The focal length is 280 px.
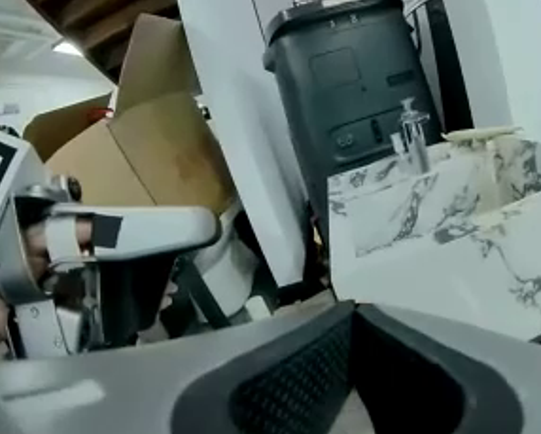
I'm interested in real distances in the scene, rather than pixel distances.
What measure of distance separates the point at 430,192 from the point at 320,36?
63.7cm

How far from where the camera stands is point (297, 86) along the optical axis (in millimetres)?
896

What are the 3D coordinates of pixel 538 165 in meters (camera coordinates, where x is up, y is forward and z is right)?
(0.082, 0.382, 0.501)

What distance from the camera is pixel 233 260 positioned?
4.403ft

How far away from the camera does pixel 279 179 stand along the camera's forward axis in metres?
1.155

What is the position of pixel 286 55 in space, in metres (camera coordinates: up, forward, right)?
(0.533, 0.872, 0.031)

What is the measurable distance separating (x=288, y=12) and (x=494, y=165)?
2.507 feet

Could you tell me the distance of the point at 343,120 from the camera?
0.899 meters

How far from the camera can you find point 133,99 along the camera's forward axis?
2.452 ft

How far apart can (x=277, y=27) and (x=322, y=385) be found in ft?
3.239

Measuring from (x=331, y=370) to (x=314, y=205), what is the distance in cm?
100.2

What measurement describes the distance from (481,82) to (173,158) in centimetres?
99.1

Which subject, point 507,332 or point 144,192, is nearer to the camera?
point 507,332

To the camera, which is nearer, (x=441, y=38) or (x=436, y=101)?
(x=441, y=38)

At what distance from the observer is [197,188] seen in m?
0.987

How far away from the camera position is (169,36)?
2.525ft

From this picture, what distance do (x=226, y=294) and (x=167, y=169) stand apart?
1.934ft

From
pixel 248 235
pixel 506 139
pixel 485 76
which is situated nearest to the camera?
pixel 506 139

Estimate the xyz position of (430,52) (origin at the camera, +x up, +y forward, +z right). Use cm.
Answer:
(73.2, 99.3, 68.0)

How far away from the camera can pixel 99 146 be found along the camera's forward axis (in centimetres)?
75.8

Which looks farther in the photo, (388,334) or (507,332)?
(507,332)

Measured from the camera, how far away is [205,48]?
0.845 meters

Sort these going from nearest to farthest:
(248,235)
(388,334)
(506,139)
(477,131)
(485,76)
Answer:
(388,334)
(506,139)
(477,131)
(485,76)
(248,235)
